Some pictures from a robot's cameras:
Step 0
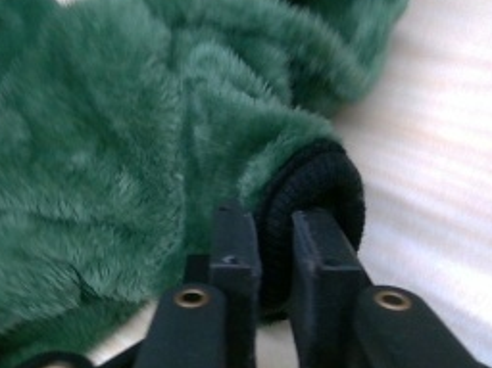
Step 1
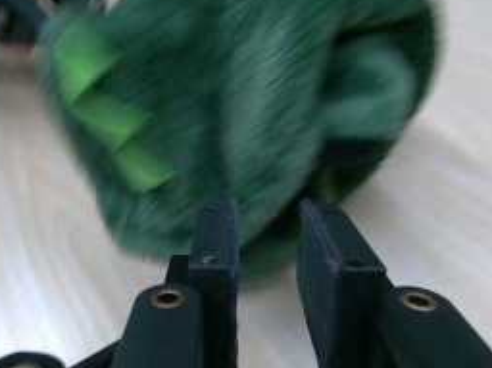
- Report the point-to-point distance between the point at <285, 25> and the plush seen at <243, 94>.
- 0.023 m.
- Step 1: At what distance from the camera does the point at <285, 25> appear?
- 0.121 m.
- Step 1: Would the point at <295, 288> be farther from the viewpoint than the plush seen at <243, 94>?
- Yes.
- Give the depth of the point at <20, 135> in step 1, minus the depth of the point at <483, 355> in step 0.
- 0.122 m.
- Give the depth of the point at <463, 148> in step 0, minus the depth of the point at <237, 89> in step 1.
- 0.026 m.
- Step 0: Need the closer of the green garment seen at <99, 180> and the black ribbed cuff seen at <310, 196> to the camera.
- The black ribbed cuff.
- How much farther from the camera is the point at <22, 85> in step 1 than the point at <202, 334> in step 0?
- 0.209 m.
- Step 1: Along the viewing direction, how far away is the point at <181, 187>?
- 0.137 m.
